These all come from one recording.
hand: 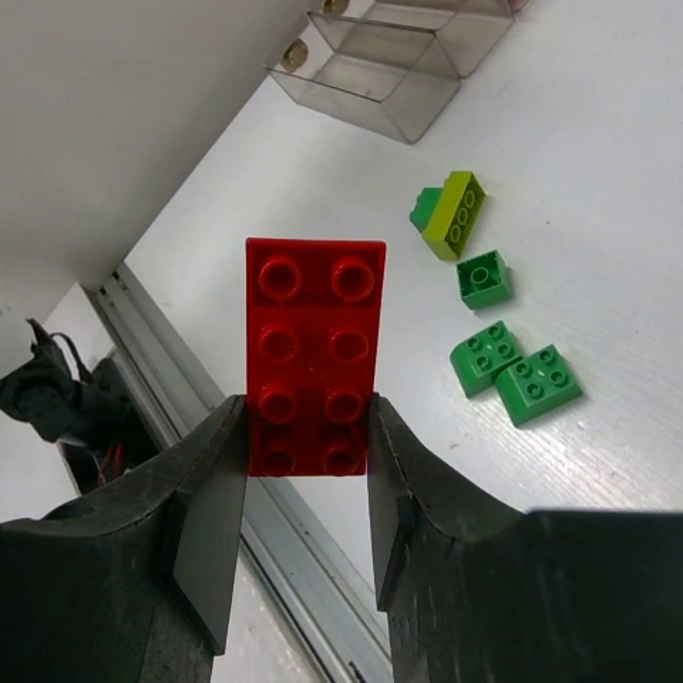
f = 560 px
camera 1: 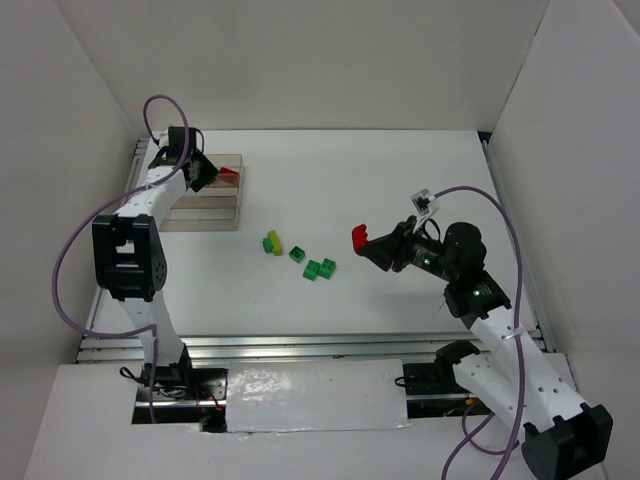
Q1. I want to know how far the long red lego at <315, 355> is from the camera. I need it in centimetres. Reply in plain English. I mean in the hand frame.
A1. I'd say 13.3 centimetres.

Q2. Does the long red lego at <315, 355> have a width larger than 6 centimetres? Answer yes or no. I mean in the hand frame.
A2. No.

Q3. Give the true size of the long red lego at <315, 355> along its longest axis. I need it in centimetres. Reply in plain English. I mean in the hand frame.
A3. I'd say 5.9 centimetres.

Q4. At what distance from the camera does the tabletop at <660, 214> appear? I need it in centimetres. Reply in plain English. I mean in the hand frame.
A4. Its depth is about 36.4 centimetres.

